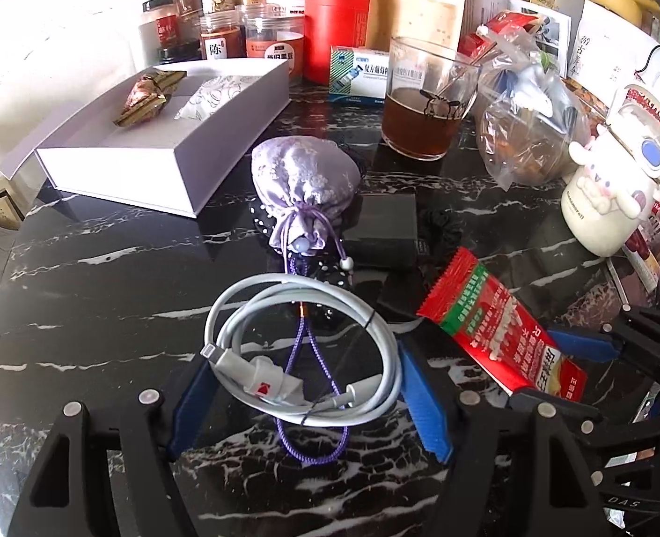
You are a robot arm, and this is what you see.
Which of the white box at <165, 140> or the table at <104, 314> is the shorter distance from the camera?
The table is the nearer one.
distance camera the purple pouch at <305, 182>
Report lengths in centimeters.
Somewhere near 14.2 cm.
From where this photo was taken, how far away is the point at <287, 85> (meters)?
It's about 0.301 m away.
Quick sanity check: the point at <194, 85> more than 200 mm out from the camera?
Yes
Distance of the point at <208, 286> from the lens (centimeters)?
I'd say 16.8 cm.
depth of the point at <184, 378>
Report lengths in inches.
That's 3.2 in.
